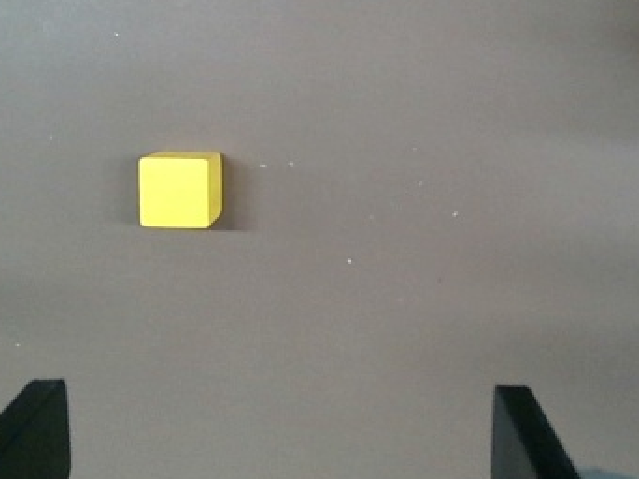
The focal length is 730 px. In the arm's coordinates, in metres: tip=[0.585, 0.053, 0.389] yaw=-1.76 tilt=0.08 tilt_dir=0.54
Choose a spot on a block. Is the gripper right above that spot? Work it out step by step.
Block: at (178, 182)
Spot straight below the gripper: (342, 186)
Error right in the image ~ -0.115 m
Error up in the image ~ 0.009 m
Image right, in the arm's axes = (cos(yaw), sin(yaw)) = (cos(-1.76), sin(-1.76)) = (-0.188, -0.982)
Image up, in the arm's axes = (-sin(yaw), cos(yaw)) = (0.982, -0.188)
Move = error right * image right + error up * image up = -0.115 * (-0.188, -0.982) + 0.009 * (0.982, -0.188) = (0.030, 0.111) m
Goal = tip + move = (0.585, 0.053) + (0.030, 0.111) = (0.615, 0.164) m
Length of the move = sqrt(0.030**2 + 0.111**2) = 0.115 m
Lined up (within 0.02 m)? 0.115 >= 0.02, so no
